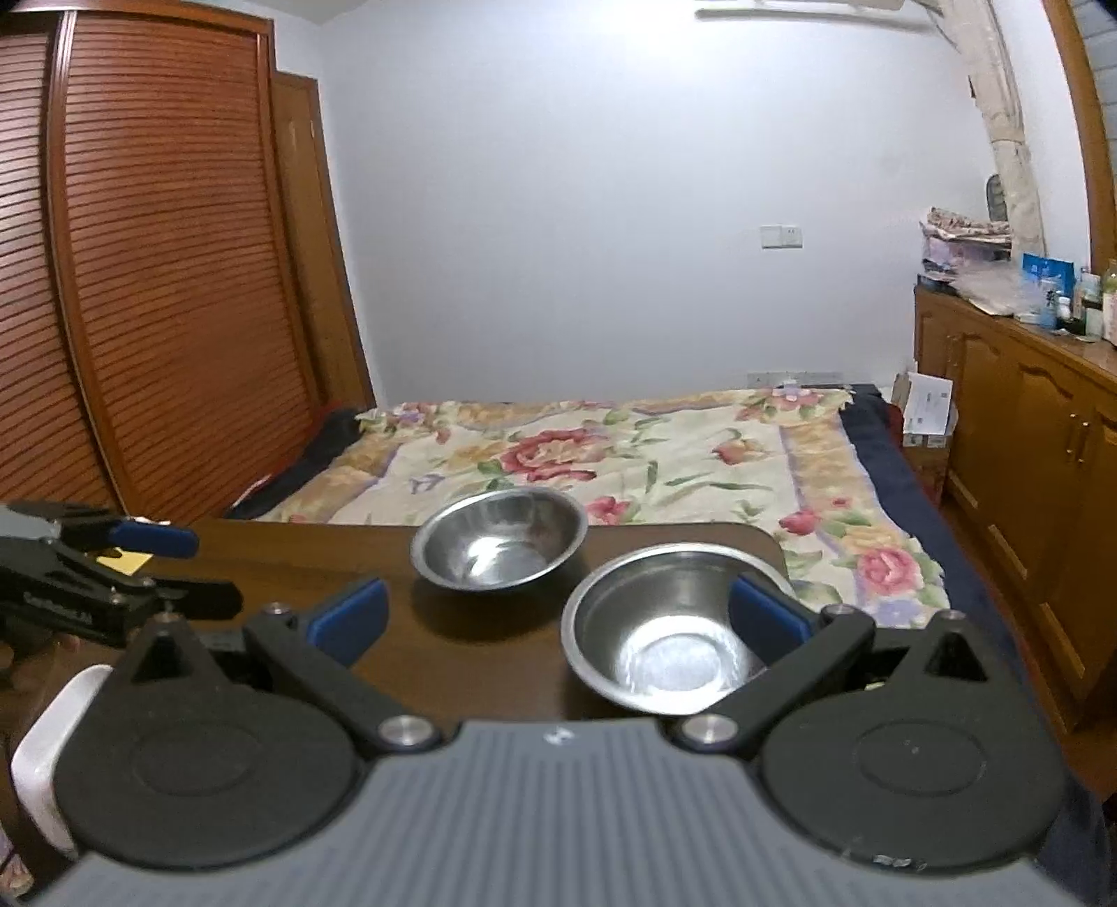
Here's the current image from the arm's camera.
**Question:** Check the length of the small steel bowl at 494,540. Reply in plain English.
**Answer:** The longest side of the small steel bowl at 494,540 is approximately 125 millimeters.

